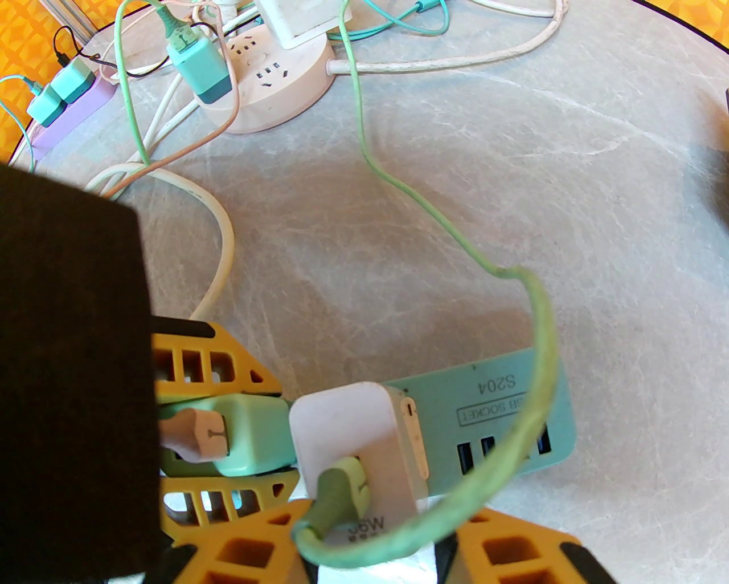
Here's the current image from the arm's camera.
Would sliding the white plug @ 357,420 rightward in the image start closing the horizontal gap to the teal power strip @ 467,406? Yes
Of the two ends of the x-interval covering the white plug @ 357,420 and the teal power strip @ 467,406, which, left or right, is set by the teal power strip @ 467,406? Right
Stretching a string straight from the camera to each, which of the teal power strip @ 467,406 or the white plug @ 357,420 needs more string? The teal power strip
